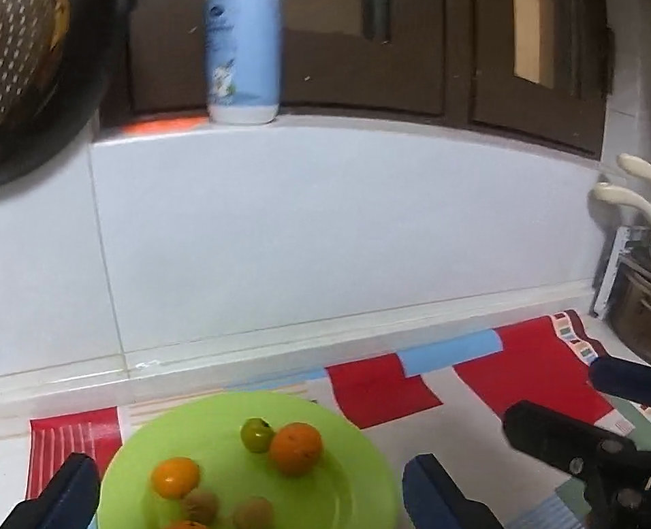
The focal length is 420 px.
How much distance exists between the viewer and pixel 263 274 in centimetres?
36.0

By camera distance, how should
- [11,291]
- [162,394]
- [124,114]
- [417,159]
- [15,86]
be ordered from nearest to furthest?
[15,86], [11,291], [124,114], [162,394], [417,159]

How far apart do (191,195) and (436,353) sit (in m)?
0.309

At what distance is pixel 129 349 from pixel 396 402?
0.256 meters

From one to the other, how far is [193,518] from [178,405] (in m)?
0.125

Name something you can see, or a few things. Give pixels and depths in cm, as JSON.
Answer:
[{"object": "pump bottle", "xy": [244, 28], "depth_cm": 27.9}, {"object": "green fruit", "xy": [256, 434], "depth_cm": 30.0}]

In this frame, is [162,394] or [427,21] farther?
[427,21]

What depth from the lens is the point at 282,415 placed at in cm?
33.6

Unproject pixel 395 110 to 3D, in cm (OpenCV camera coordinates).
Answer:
(7.9, -16.8, 43.0)

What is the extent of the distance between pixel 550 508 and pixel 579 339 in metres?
0.332

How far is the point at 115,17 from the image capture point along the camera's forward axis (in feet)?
0.722

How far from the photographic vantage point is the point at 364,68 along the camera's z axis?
15.66 inches

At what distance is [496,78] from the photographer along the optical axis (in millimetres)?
467

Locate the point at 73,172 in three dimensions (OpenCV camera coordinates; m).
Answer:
(-0.177, -0.075, 0.259)

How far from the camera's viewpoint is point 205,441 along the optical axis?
30.6 cm

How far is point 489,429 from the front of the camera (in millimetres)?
363

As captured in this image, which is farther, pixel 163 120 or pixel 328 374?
pixel 328 374

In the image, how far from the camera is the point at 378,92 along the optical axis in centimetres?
41.5
